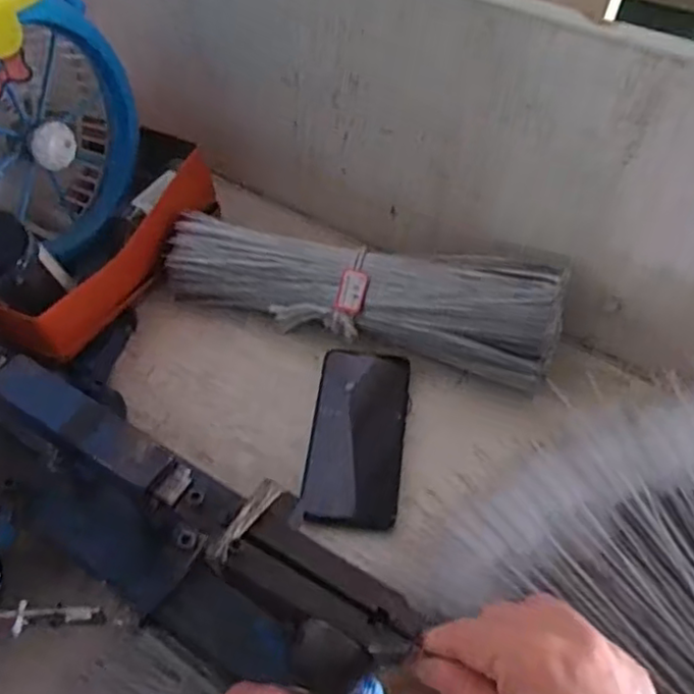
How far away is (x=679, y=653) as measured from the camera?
41.7cm

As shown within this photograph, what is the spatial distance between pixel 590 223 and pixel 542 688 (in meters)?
0.387

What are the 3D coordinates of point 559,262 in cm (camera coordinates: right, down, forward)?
(18.0, -7.1, 58.7)

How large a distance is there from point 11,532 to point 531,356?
415 mm

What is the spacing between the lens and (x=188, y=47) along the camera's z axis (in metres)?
0.653

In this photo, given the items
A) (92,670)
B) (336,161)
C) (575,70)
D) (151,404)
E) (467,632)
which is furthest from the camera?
(336,161)

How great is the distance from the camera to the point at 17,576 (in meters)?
0.429

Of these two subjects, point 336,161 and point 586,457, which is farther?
point 336,161

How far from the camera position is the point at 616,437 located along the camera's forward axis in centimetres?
45.6

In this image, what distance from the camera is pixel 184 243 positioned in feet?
2.063

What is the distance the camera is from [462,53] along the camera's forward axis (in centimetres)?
51.1

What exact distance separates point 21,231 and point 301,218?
29.9 cm

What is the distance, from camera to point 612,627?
0.422 m

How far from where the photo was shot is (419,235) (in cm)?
65.8

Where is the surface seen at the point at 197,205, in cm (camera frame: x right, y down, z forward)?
(-14.8, -13.8, 66.6)

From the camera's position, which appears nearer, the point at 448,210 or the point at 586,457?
the point at 586,457

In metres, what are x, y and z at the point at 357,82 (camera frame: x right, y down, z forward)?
(0.008, -0.223, 0.585)

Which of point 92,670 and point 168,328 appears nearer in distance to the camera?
point 92,670

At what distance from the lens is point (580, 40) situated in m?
0.468

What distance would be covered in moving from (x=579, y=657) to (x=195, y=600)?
0.276m

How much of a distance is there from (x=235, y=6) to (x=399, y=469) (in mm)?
417

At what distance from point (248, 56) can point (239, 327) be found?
245mm

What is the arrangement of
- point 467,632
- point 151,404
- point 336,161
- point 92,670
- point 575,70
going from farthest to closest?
point 336,161 → point 151,404 → point 575,70 → point 92,670 → point 467,632
